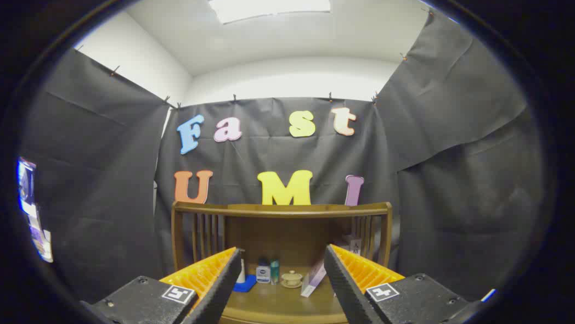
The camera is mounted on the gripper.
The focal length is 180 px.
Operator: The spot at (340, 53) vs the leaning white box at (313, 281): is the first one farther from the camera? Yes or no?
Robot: yes
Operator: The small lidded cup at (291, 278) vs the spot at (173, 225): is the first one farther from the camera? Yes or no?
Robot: yes
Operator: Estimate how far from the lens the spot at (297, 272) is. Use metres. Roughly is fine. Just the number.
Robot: 0.60
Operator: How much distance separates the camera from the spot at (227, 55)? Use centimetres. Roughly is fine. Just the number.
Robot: 197
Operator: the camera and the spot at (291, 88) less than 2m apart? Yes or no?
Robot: yes
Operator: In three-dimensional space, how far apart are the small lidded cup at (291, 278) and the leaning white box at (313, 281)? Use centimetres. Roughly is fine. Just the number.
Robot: 12
